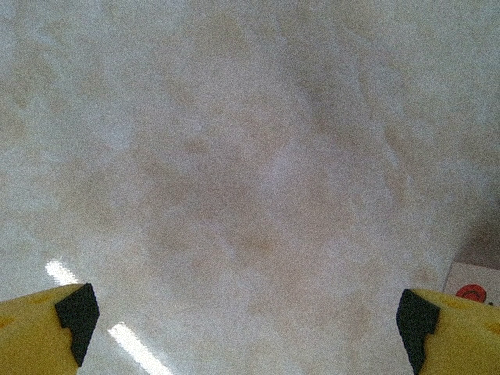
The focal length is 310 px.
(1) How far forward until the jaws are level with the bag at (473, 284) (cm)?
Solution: 7.3 centimetres
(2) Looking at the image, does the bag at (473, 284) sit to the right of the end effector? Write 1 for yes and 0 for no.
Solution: 1
